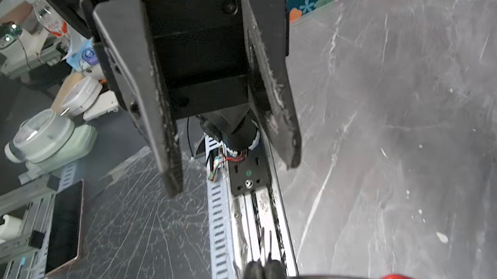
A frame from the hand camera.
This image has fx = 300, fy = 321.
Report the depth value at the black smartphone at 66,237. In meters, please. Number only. 0.573
